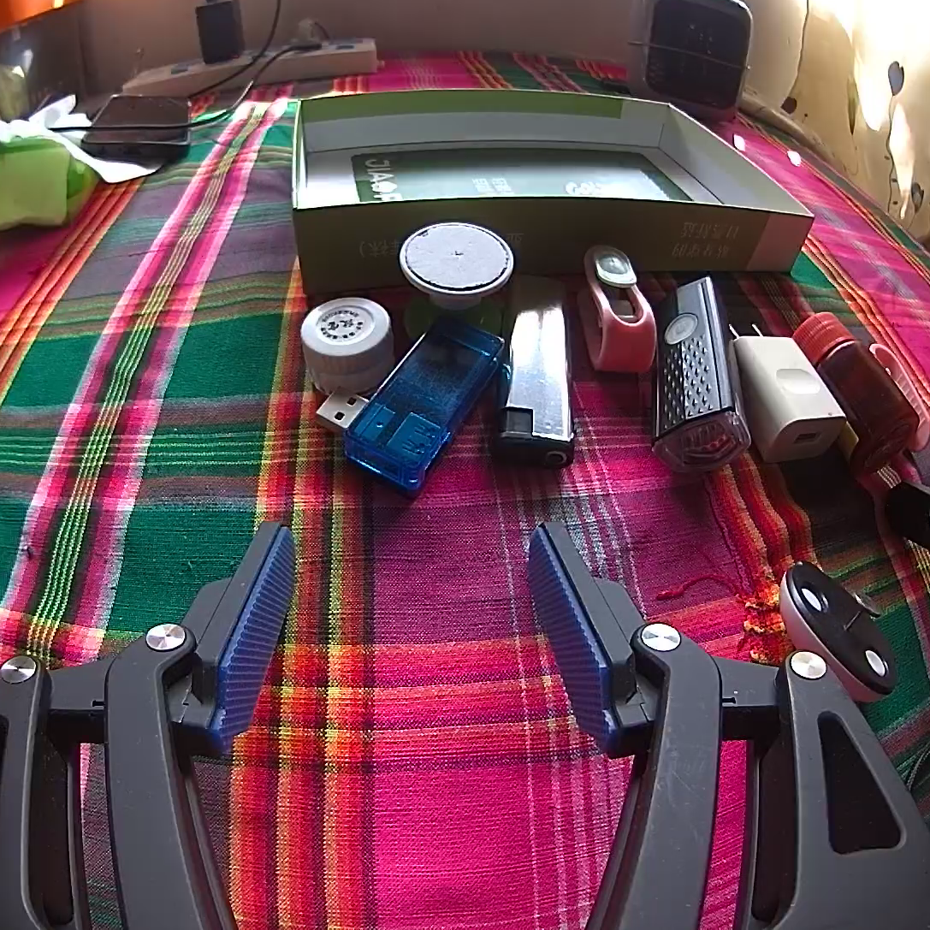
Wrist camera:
### If this photo were flipped horizontally, which side of the power strip at (356, 55) would the phone at (142, 144) appear on, left or right?
right

### Reading the photo row by row from the bottom, which of the translucent blue USB stick at (422, 402) or the phone at (142, 144) would you reach first?
the translucent blue USB stick

### Suppose the image is mirrored across its vertical midline. Is the phone at (142, 144) then left or right of centre?
right

